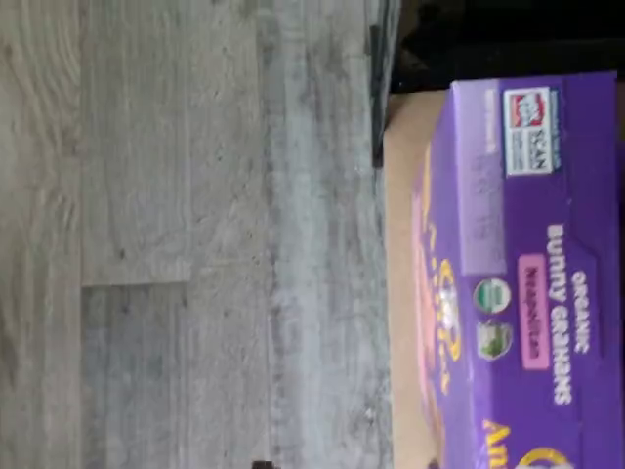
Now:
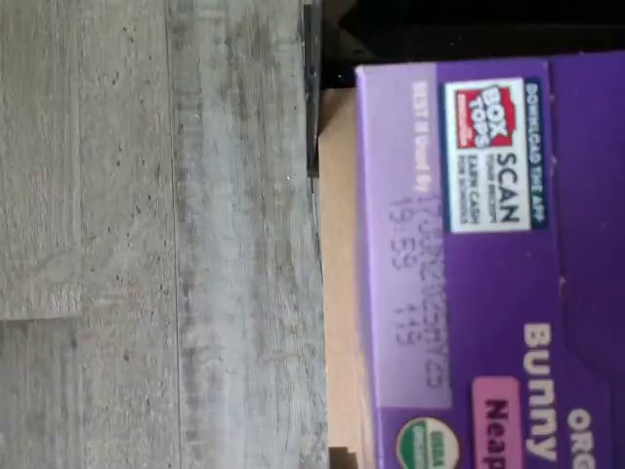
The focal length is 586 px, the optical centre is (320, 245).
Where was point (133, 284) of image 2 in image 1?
[231, 256]
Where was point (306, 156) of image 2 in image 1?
[371, 150]
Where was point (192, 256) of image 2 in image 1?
[278, 233]
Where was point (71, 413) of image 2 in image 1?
[183, 358]
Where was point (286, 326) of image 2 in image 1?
[354, 291]
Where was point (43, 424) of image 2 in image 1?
[161, 366]
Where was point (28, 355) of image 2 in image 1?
[150, 311]
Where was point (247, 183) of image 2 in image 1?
[322, 173]
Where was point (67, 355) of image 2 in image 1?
[180, 312]
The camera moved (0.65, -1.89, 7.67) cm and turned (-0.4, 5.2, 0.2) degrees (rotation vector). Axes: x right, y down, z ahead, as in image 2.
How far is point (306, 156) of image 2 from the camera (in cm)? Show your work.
Same point in image 1: (371, 150)
Lens distortion: small
Corrected for the turn = (371, 150) rotated by (0.4, -5.2, -0.2) degrees = (317, 146)
Parallax in x = 317 - 306 = 11 px
Pixels from centre = 317 - 320 = -3 px
Depth = (focal length * move right - pixels from centre * move ahead) / parallax = (586 * 0.65 - (-3) * 7.67) / 11 = (380.9 - (-23.01)) / 11 = 403.91 / 11 = 36.7 cm
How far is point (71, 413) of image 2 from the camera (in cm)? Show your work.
Same point in image 1: (183, 358)
Lens distortion: small
Corrected for the turn = (183, 358) rotated by (0.4, -5.2, -0.2) degrees = (126, 357)
Parallax in y = 357 - 413 = -56 px
Pixels from centre = 357 - 245 = 112 px
Depth = (focal length * move down - pixels from centre * move ahead) / parallax = (586 * (-1.89) - 112 * 7.67) / (-56) = (-1107.54 - 859.04) / (-56) = -1966.58 / (-56) = 35.1 cm
